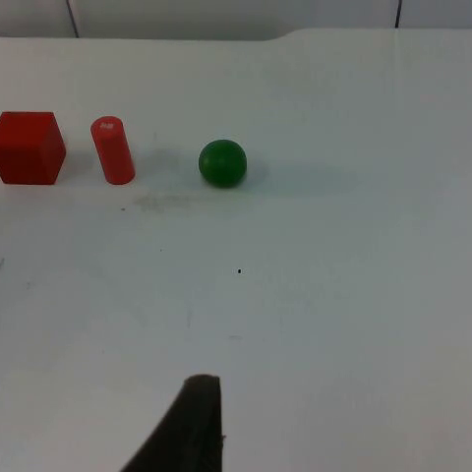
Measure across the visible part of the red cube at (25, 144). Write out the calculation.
Real size: about 6.7 cm
Edge pixels: (25, 184), (26, 112)
Size in the image = sqrt((26 - 25)^2 + (184 - 112)^2) = 72 px
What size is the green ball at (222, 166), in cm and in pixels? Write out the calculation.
Real size: about 4.3 cm
Edge pixels: (222, 140), (222, 187)
Size in the image = 187 - 140 = 47 px
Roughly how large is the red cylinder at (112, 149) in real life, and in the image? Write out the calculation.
Real size: about 6.5 cm
Edge pixels: (104, 116), (121, 184)
Size in the image = sqrt((121 - 104)^2 + (184 - 116)^2) = 70 px
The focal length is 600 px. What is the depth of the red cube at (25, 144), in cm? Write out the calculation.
Distance from the camera = focal length * real size / size in the image = 600 * 6.7 / 72 = 55.8 cm
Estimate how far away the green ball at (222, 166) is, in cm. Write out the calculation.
Distance from the camera = focal length * real size / size in the image = 600 * 4.3 / 47 = 54.9 cm
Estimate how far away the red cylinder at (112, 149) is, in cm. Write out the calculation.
Distance from the camera = focal length * real size / size in the image = 600 * 6.5 / 70 = 55.7 cm
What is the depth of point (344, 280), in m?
0.49
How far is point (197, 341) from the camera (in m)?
0.46
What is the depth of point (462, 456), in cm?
39.0
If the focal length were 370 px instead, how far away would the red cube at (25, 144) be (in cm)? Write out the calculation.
Distance from the camera = focal length * real size / size in the image = 370 * 6.7 / 72 = 34.4 cm
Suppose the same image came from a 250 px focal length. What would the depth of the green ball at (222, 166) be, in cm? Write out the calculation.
Distance from the camera = focal length * real size / size in the image = 250 * 4.3 / 47 = 22.9 cm
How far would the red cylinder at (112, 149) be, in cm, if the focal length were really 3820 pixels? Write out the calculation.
Distance from the camera = focal length * real size / size in the image = 3820 * 6.5 / 70 = 354.7 cm
